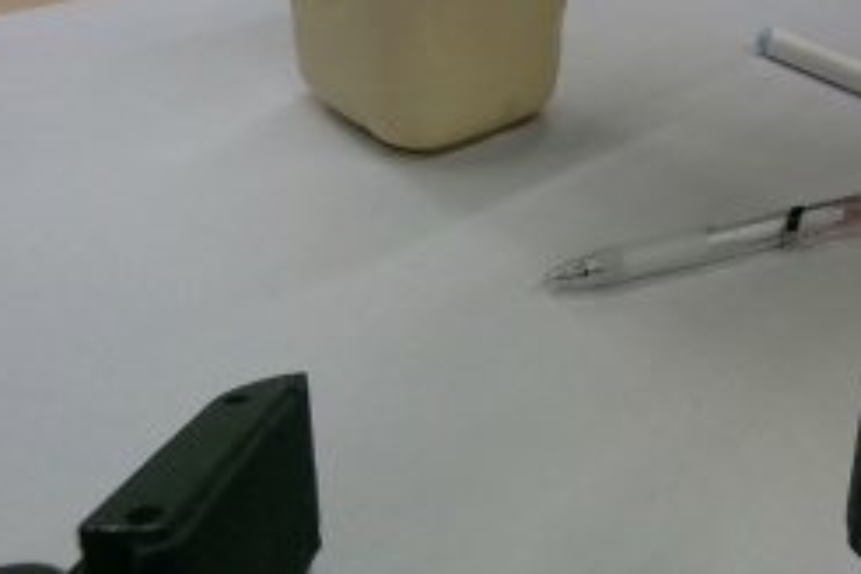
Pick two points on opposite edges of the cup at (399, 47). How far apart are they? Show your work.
Physical span ≈ 9.7 cm
Edge pixels: (295, 47), (558, 47)
Apparent span = 558 − 295 = 263 px
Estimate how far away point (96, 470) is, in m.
0.172
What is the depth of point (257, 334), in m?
0.208
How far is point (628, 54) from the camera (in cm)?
36.8
